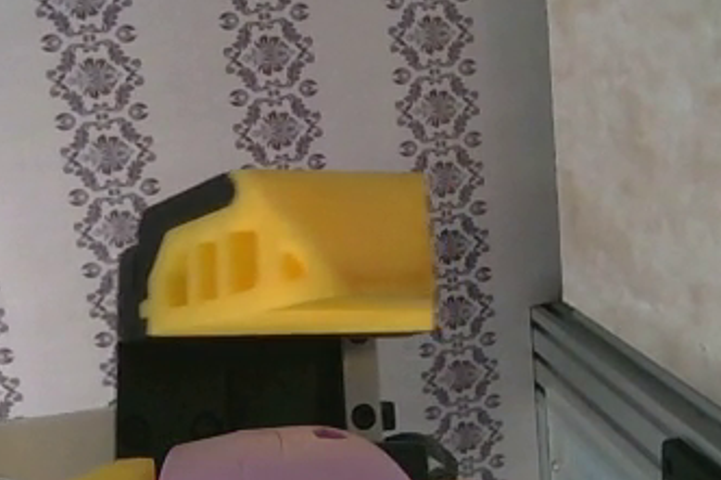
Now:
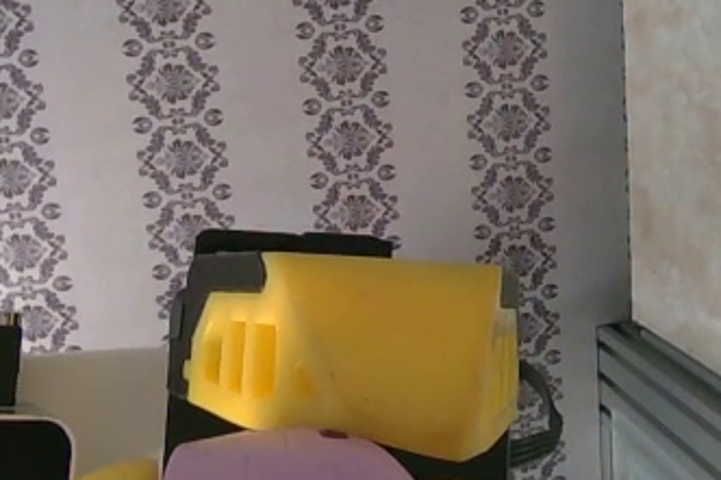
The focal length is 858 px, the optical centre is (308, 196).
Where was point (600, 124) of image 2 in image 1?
[528, 107]
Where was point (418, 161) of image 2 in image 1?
[347, 150]
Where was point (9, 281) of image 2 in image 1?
out of view
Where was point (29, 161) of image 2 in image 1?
out of view
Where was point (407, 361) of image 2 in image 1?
moved
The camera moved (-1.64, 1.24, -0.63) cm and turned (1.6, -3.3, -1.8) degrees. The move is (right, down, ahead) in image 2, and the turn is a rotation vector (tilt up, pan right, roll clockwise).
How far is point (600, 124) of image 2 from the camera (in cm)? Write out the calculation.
Same point in image 1: (528, 107)
Lens distortion: small
Without the rotation = (528, 107) rotated by (-1.6, 3.3, 1.8) degrees = (583, 138)
Shift in x = 583 - 600 = -17 px
Pixels from centre = 583 - 308 = 275 px
Depth = (focal length * move right - pixels from centre * move ahead) / shift = (858 * (-1.64) - 275 * (-0.63)) / (-17) = (-1407.12 - (-173.25)) / (-17) = -1233.87 / (-17) = 72.6 cm
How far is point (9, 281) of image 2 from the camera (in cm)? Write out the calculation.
Same point in image 1: out of view, so can't triangulate
Estimated depth ≈ 68.7 cm
